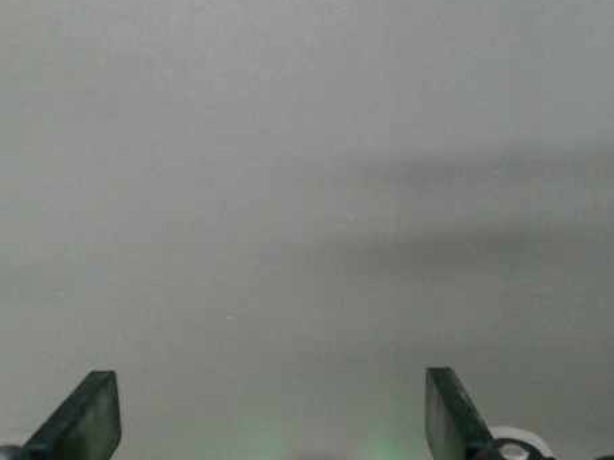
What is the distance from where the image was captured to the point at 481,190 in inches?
21.51

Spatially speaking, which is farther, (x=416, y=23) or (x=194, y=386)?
(x=194, y=386)

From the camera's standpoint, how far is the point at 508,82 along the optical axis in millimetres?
505

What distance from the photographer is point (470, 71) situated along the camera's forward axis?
503mm

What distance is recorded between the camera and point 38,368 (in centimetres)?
65.1

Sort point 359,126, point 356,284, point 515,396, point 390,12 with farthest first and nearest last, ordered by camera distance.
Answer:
1. point 515,396
2. point 356,284
3. point 359,126
4. point 390,12

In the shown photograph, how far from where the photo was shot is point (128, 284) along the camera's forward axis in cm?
60.4

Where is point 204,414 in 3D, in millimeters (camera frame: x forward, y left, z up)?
(666, 128, -230)

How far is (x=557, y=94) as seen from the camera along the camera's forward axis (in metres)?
0.508

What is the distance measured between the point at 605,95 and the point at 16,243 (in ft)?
2.103

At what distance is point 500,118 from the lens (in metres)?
0.518

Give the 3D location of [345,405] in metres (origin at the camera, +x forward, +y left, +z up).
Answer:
(0.652, -0.047, -0.213)

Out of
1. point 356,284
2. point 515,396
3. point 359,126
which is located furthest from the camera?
point 515,396

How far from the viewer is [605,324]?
0.597 metres

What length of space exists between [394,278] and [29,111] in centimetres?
42.5

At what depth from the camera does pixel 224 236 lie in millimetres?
577

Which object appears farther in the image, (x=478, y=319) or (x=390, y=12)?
(x=478, y=319)

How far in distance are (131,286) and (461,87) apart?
41.8cm

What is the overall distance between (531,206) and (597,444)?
33.2cm

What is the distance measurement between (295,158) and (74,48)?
245 mm

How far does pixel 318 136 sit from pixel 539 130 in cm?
22.2

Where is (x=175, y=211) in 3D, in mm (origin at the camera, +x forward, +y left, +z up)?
(569, 142, 21)
